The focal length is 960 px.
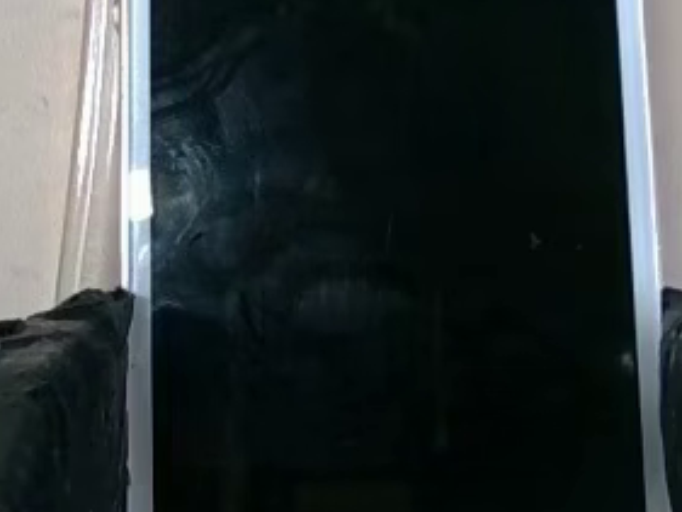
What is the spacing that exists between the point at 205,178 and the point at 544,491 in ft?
0.150

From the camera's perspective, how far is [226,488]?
0.094 meters

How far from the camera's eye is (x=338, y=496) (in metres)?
0.094

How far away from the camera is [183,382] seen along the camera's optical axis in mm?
95

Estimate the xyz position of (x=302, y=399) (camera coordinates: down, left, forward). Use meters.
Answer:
(0.014, 0.004, 0.095)

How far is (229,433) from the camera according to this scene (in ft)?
0.310

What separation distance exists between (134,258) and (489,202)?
0.036 m

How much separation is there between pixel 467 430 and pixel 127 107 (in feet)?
0.157

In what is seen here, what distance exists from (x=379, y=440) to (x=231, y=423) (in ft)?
0.048

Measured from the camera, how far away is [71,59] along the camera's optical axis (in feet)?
0.359

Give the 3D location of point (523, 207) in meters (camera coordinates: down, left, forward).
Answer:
(-0.005, -0.018, 0.098)

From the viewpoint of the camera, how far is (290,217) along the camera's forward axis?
9.7 centimetres

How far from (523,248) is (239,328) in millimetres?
30

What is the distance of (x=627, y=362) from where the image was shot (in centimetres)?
9.6

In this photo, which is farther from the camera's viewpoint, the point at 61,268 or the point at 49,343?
the point at 61,268

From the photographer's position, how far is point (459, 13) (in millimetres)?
100

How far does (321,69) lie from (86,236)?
0.034 m

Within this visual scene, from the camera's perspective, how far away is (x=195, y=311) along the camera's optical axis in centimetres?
9.6

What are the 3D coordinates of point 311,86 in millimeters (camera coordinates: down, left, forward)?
(-18, 3, 99)
